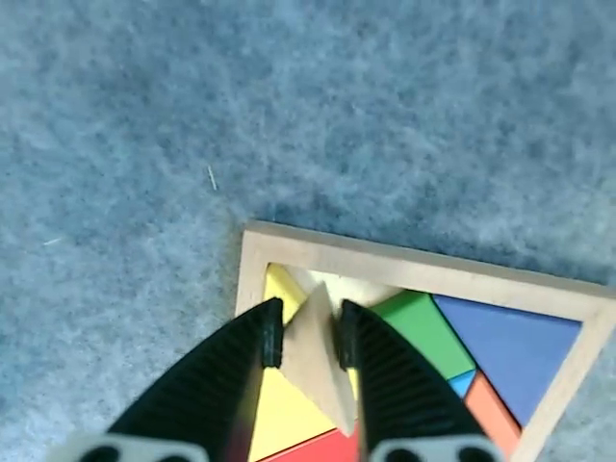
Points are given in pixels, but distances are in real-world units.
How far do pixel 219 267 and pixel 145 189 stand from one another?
1.38 inches

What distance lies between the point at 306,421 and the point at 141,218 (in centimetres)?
9.7

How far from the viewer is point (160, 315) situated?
6.35 inches

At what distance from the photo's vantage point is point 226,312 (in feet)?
0.52

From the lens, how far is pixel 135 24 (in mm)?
117

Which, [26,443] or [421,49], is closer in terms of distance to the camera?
[421,49]

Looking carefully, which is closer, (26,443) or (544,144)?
(544,144)

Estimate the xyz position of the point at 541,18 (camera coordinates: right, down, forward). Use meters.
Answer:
(0.055, -0.053, 0.109)

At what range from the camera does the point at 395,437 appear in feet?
0.26

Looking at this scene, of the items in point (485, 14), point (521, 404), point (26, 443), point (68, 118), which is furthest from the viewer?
point (26, 443)

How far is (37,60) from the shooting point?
4.84 inches

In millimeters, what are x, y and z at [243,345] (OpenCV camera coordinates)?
(-18, 27, 105)

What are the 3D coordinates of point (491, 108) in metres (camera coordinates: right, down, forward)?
(0.047, -0.034, 0.119)

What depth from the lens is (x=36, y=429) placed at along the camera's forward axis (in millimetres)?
196

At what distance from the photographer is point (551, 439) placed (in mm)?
174

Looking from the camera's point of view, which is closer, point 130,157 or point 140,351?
point 130,157

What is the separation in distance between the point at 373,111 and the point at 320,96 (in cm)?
1.5

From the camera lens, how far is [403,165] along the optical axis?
12.8cm

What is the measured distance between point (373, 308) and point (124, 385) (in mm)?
110

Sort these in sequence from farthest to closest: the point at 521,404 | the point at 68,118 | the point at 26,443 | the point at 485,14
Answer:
the point at 26,443
the point at 521,404
the point at 68,118
the point at 485,14

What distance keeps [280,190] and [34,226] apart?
0.09 meters

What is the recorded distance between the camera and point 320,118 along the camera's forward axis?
0.407 feet

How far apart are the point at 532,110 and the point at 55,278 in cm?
16.6
